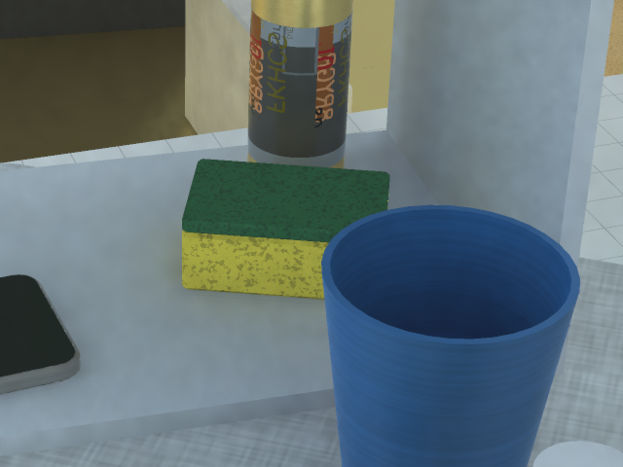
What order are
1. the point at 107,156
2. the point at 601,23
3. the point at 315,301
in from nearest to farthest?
the point at 601,23
the point at 315,301
the point at 107,156

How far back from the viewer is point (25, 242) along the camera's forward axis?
0.799m

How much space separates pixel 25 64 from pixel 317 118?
1869 mm

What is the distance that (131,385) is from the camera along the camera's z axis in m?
0.711

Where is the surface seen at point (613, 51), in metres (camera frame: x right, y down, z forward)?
(0.386, -0.233, 2.297)

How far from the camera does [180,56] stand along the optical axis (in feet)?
8.769

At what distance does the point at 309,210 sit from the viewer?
76.3cm

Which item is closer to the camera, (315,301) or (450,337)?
(450,337)

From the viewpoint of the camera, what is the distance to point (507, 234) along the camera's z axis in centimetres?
64.8

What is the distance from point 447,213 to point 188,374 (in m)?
0.135

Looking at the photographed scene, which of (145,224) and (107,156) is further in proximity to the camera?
(107,156)

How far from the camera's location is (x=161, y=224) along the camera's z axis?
81.7 cm

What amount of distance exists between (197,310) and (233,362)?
4.0cm

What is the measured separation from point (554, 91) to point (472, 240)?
0.260 ft

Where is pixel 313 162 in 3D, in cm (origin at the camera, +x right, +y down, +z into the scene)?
(0.1, -3.3, 83.1)

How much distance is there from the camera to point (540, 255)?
63.9 cm

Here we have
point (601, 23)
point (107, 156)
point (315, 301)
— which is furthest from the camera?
point (107, 156)

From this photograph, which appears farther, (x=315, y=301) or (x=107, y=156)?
(x=107, y=156)

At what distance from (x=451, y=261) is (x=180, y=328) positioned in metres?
0.139

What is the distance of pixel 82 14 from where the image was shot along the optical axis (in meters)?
2.707

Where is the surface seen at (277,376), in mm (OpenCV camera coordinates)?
(-13, 57, 720)

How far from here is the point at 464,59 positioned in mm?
786

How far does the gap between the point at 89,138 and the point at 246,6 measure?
33.9cm
